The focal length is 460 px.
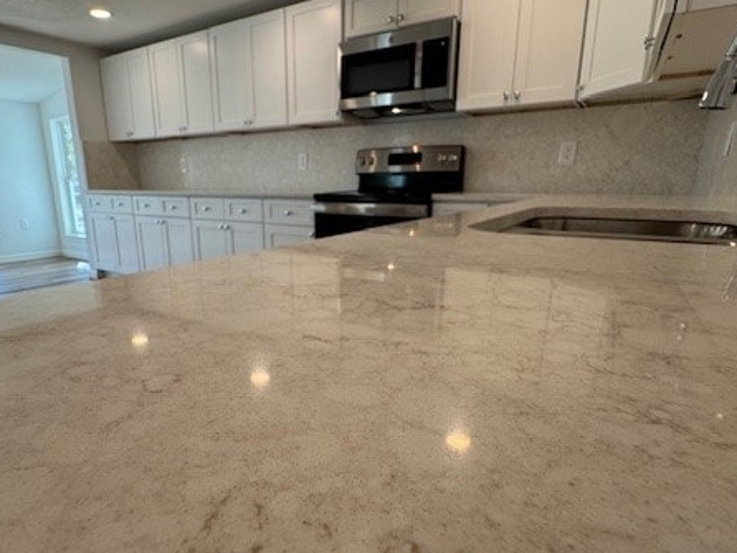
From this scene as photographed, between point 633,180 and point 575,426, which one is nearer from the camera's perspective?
point 575,426

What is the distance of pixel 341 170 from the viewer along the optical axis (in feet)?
11.4

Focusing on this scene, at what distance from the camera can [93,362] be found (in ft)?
1.16

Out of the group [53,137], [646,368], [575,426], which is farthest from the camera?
[53,137]

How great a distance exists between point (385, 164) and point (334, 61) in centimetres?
73

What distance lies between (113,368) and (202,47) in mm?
3811

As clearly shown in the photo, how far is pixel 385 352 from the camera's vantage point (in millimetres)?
393

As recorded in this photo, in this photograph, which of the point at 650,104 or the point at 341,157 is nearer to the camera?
the point at 650,104

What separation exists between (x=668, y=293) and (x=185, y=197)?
3478mm

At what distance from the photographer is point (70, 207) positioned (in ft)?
20.0

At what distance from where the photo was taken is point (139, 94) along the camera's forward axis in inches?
154

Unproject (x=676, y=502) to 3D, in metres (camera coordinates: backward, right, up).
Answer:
(-0.23, 0.15, -0.11)

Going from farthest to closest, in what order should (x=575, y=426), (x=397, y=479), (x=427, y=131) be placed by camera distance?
(x=427, y=131) > (x=575, y=426) > (x=397, y=479)

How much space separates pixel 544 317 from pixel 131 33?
435cm

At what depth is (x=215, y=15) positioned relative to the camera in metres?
3.40

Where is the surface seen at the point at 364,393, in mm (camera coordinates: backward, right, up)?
(-321, -4, -83)

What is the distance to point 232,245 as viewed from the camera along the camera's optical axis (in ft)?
11.0

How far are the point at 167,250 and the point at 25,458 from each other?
12.4 ft

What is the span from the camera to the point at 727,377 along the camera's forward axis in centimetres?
37

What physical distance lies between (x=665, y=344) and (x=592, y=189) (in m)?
2.61

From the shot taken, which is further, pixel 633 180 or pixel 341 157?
pixel 341 157

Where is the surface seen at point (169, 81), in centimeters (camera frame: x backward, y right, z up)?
(-373, -167, 161)

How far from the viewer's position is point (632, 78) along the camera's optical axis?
2053 millimetres
